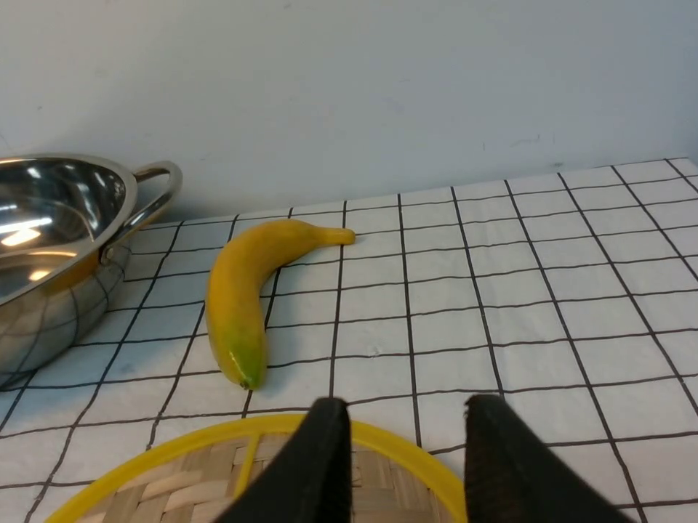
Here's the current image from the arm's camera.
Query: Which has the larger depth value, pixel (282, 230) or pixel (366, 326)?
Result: Of the two, pixel (282, 230) and pixel (366, 326), the farther is pixel (282, 230).
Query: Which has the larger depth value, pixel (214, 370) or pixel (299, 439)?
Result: Of the two, pixel (214, 370) and pixel (299, 439), the farther is pixel (214, 370).
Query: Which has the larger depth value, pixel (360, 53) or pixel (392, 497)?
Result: Of the two, pixel (360, 53) and pixel (392, 497), the farther is pixel (360, 53).
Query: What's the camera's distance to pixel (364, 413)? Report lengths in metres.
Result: Pixel (364, 413) has a depth from the camera of 0.354 m.
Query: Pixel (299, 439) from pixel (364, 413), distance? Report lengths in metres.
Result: The estimated distance from pixel (364, 413) to pixel (299, 439) is 0.263 m.
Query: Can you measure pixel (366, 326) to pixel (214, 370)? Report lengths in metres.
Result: The distance separating pixel (366, 326) and pixel (214, 370) is roughly 0.097 m.
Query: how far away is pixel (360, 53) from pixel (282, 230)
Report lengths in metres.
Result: Taking depth into account, pixel (282, 230) and pixel (360, 53) are 0.153 m apart.
